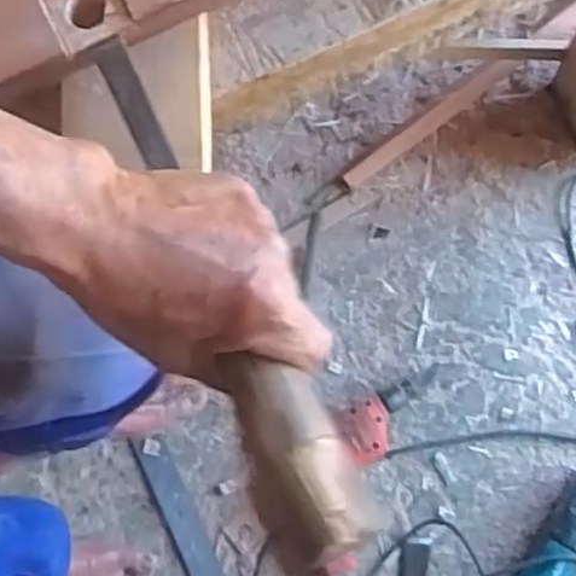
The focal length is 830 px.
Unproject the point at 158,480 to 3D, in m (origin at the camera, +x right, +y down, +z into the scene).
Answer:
(-0.169, 0.251, 1.110)

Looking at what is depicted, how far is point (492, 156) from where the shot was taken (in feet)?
3.82

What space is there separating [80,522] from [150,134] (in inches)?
31.51

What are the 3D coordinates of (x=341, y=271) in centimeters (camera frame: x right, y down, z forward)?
(7.5, -2.5, 115.3)

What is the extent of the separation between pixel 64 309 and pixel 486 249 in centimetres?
81.2

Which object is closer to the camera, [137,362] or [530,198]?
[137,362]

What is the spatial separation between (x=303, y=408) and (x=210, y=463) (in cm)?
78.1

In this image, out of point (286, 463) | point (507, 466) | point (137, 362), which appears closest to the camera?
point (286, 463)

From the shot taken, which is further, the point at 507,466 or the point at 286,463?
the point at 507,466

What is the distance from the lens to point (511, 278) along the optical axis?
1.13 m

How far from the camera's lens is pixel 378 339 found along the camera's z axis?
3.710 feet

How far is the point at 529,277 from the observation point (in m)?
1.13

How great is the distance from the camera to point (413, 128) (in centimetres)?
111.7

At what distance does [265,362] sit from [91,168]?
11.0 cm

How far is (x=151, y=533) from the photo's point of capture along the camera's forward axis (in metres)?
1.09

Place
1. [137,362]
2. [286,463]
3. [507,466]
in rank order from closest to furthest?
[286,463]
[137,362]
[507,466]

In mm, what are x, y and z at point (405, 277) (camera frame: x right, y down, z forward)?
(162, -16, 1140)

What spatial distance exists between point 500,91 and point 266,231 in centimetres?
90.4

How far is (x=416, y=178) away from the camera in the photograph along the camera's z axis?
3.798ft

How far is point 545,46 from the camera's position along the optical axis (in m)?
1.03

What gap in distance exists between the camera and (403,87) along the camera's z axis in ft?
3.86

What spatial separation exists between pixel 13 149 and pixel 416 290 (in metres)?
0.86
